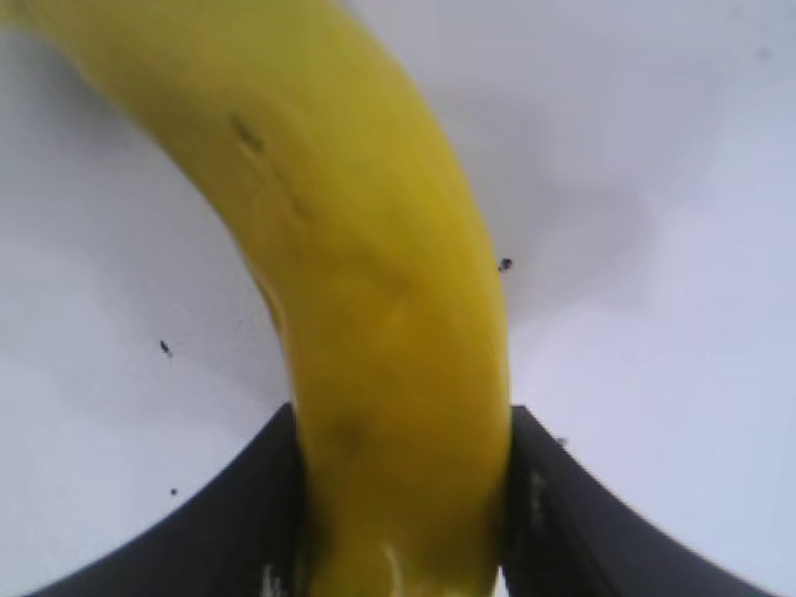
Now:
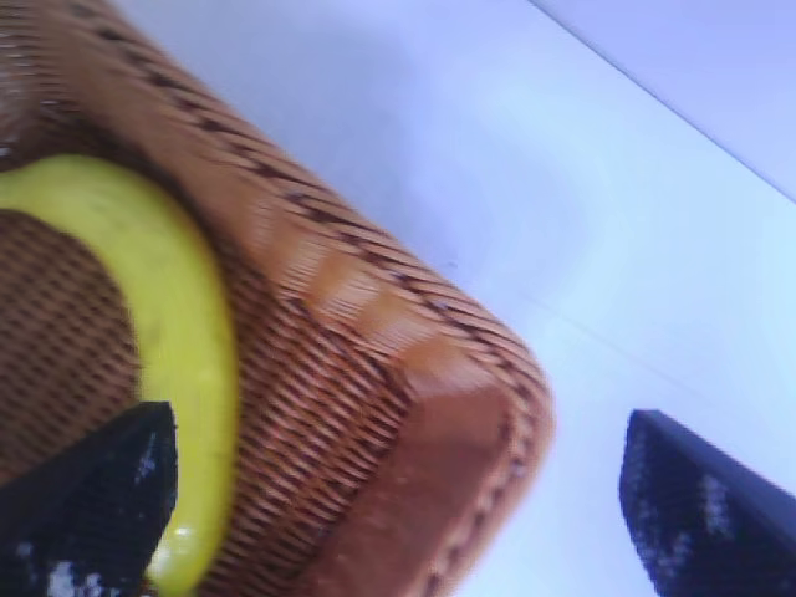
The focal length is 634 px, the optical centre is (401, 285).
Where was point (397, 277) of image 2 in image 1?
out of view
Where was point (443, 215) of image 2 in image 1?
out of view
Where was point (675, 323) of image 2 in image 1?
out of view
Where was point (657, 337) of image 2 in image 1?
out of view
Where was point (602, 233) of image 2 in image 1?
out of view
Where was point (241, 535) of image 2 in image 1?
out of view
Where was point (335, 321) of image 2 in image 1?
out of view
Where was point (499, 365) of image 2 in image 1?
out of view
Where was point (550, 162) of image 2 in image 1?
out of view
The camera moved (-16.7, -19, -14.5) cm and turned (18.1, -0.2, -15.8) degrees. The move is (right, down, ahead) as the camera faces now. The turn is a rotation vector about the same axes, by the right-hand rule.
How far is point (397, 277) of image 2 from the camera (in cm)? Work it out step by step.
Same point in image 1: out of view, so can't triangulate
Depth ≈ 19.6 cm
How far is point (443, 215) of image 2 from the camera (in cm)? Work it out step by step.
Same point in image 1: out of view, so can't triangulate
Depth ≈ 28.8 cm
